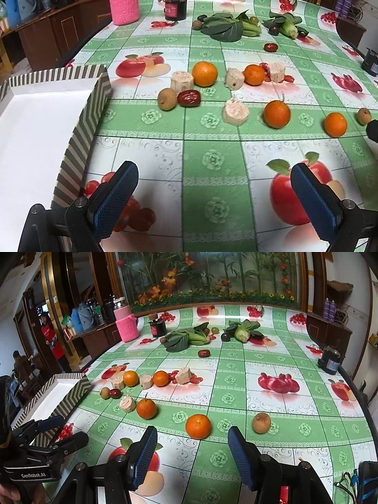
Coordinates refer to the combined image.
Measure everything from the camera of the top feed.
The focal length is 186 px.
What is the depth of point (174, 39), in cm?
34.0
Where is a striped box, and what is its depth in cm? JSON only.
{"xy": [75, 134], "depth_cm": 12.4}
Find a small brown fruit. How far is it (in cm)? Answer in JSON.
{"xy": [166, 99], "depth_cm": 20.0}
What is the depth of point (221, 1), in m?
0.52
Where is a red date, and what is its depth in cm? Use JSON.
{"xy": [188, 98], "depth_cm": 20.8}
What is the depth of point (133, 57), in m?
0.29
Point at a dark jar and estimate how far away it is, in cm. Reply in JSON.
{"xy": [175, 6], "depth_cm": 39.9}
